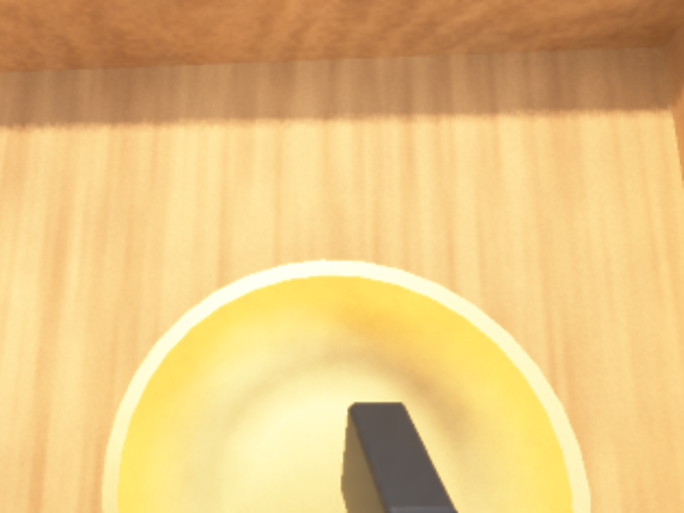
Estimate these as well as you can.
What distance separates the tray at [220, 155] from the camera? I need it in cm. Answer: Roughly 16.3 cm from the viewpoint.
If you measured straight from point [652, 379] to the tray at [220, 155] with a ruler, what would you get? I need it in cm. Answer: 10.9 cm
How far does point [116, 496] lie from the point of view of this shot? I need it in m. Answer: 0.119 m.
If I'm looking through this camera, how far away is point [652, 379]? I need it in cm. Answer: It's roughly 15.5 cm from the lens.
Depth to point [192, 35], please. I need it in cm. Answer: 15.8 cm, roughly.
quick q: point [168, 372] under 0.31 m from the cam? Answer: Yes.
